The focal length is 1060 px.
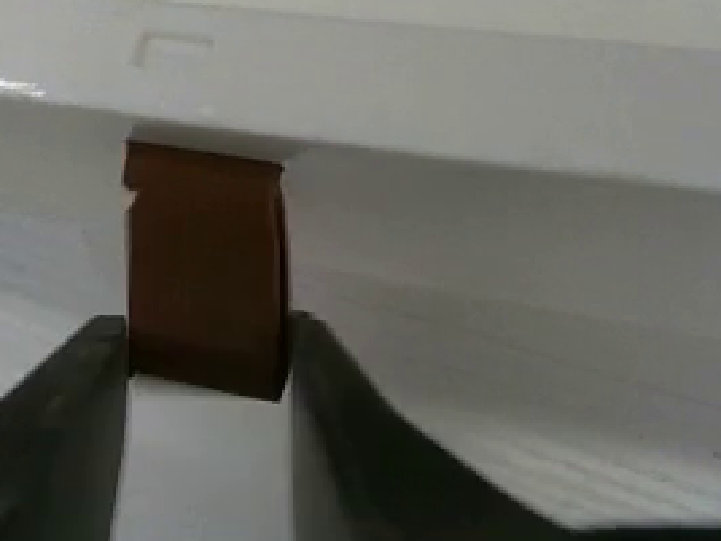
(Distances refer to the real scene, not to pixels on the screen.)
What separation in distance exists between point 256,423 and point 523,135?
16.1 centimetres

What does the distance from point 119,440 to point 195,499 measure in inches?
4.57

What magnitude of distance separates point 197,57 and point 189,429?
0.156 m

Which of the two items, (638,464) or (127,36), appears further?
(638,464)

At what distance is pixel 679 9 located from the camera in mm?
167

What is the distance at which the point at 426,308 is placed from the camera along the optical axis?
247 mm

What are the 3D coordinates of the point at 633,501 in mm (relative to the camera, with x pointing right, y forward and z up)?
(56, 228, -48)

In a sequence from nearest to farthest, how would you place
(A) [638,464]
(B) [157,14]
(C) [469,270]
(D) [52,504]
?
(D) [52,504] < (B) [157,14] < (C) [469,270] < (A) [638,464]

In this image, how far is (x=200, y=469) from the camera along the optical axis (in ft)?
0.816

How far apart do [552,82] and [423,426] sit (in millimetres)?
150

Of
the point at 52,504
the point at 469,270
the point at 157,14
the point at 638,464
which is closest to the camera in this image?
the point at 52,504

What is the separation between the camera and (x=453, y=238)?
0.137 metres

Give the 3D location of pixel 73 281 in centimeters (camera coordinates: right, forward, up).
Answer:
(-7.5, 26.9, -0.3)

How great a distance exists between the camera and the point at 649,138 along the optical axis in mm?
98

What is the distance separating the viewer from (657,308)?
154mm

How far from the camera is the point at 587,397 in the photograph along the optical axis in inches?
9.25

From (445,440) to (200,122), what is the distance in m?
0.145

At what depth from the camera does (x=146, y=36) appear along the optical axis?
112 millimetres

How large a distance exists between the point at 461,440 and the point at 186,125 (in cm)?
14.4

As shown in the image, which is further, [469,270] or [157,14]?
[469,270]

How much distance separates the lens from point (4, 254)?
0.276 m

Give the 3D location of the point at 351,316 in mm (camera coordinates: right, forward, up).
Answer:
(-3, 250, -11)

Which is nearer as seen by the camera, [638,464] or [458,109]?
[458,109]
